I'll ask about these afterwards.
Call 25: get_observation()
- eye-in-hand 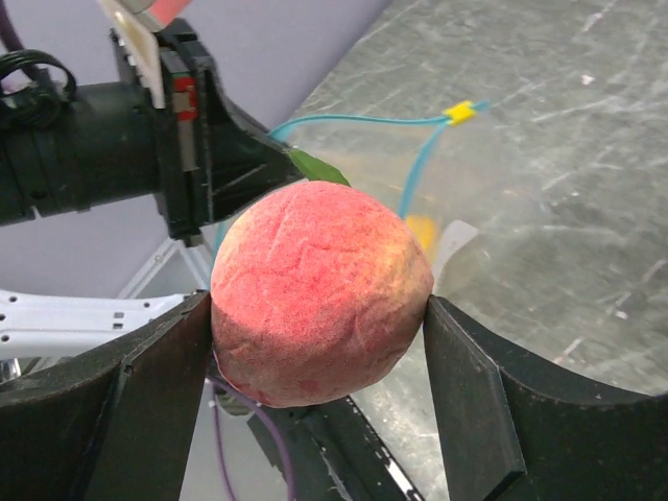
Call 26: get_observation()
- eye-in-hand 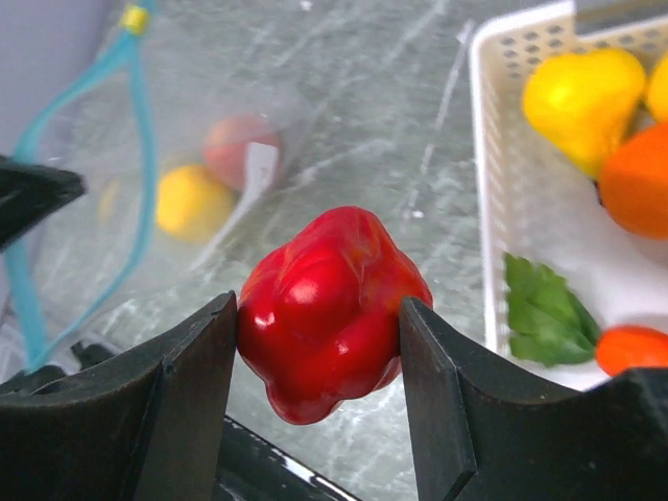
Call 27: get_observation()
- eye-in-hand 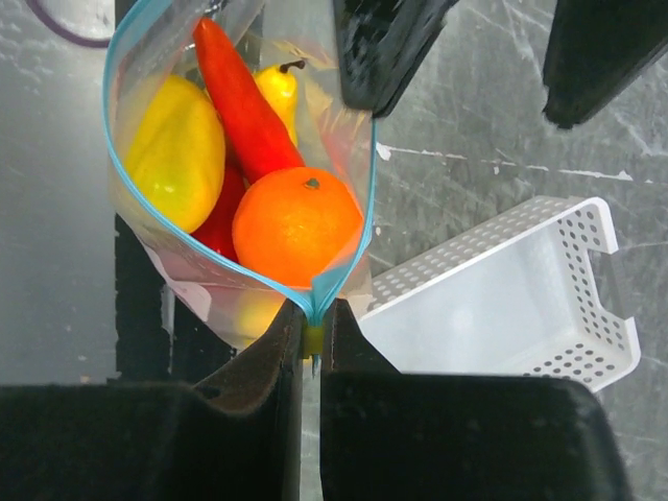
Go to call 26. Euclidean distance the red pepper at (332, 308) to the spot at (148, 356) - 0.051 metres
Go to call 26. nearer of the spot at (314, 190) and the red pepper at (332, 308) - the red pepper at (332, 308)
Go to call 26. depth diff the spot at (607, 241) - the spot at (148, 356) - 0.237 metres
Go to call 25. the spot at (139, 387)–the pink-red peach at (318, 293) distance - 0.050 metres
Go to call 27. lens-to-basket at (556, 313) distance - 0.541 metres
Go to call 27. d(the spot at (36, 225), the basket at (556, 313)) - 0.560 metres
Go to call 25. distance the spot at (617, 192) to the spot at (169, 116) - 0.423 metres
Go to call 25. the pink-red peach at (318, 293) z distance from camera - 0.123 metres
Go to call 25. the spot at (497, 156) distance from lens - 0.512 metres
